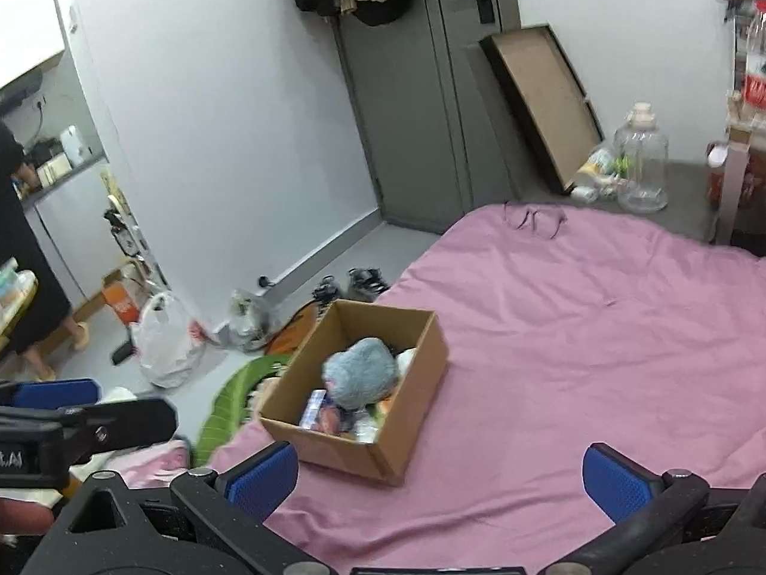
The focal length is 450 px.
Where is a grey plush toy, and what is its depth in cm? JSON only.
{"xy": [360, 376], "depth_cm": 50.8}
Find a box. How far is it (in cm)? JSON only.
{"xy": [347, 322], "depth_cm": 60.9}
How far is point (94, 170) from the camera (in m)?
1.714
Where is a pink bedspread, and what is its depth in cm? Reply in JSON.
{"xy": [725, 365], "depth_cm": 48.8}
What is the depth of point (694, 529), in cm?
7.6
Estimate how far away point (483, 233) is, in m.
0.820
